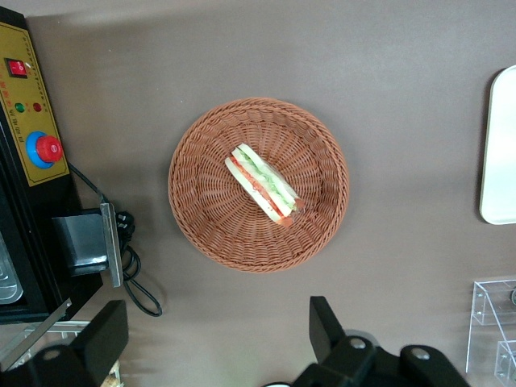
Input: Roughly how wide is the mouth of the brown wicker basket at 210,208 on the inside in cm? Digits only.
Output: 27.2
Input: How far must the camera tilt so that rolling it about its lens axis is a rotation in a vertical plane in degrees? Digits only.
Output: 73
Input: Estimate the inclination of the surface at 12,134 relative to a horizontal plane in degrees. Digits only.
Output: 90
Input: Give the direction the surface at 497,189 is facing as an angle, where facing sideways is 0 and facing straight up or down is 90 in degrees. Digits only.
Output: 87
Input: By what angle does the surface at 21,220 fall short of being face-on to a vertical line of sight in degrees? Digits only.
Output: 52
